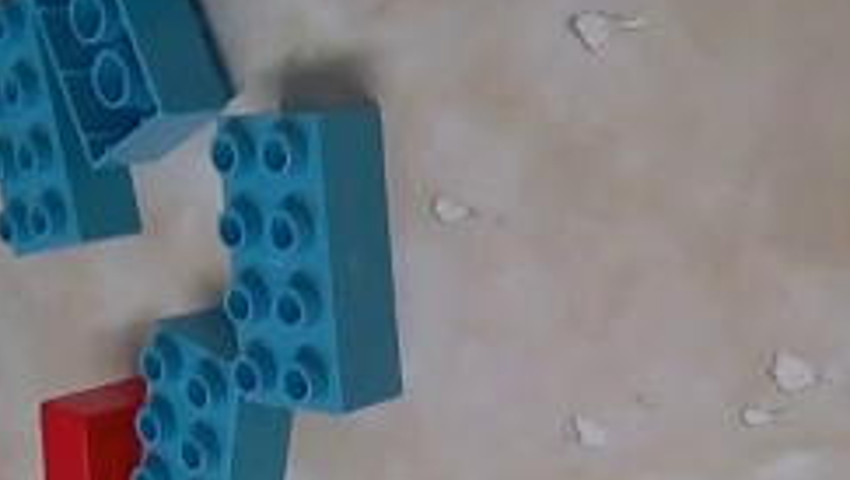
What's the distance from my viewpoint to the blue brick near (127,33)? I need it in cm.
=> 30.3
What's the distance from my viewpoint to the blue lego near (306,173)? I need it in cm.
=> 28.3
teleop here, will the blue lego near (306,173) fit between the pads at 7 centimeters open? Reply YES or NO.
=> YES.
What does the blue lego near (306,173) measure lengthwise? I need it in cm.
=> 6.2
